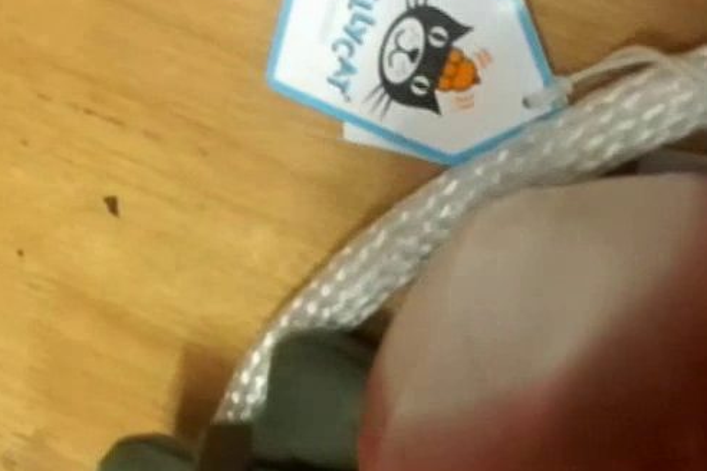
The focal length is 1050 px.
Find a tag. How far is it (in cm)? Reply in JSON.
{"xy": [410, 53], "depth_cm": 18.7}
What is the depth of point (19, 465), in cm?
26.9
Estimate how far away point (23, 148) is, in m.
0.221
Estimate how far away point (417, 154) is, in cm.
19.6
